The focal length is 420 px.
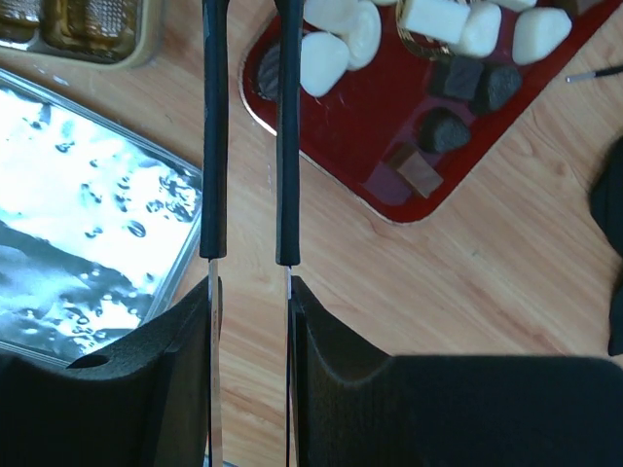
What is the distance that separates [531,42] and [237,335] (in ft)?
0.94

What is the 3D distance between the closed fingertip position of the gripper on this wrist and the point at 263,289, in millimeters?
169

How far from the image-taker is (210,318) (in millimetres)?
116

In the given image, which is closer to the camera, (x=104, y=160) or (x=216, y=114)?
(x=216, y=114)

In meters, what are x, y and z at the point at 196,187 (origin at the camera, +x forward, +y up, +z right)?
(0.269, 0.030, -0.076)

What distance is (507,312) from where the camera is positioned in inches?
15.10

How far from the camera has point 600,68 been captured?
313 mm

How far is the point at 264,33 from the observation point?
23.7 cm

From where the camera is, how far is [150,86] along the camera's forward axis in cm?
24.2

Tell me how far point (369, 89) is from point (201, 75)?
10.8 cm

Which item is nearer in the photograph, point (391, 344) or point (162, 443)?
point (162, 443)

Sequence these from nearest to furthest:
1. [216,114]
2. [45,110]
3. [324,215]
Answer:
1. [216,114]
2. [45,110]
3. [324,215]

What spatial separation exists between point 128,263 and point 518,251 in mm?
306

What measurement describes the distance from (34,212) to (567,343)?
0.46m

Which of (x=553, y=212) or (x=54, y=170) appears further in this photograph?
(x=553, y=212)

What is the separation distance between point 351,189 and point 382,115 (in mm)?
53

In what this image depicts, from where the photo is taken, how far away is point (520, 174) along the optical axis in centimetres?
33.1

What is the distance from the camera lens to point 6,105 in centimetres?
22.3

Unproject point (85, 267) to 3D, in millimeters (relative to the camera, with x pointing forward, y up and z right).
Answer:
(271, -23, -154)

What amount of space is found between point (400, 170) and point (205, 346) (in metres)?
0.21

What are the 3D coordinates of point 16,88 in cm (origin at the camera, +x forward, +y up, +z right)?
(22.1, 8.3, -16.9)

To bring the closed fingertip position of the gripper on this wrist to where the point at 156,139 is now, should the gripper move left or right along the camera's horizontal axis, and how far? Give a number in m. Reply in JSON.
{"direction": "left", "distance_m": 0.077}

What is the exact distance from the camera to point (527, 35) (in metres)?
0.28

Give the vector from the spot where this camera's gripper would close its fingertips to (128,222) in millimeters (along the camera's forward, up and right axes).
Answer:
(119, 26, -101)

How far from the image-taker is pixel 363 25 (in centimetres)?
24.0

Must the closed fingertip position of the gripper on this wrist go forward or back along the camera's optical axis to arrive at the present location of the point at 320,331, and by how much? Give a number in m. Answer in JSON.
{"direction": "back", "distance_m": 0.054}

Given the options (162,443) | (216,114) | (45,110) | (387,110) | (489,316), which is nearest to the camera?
(162,443)
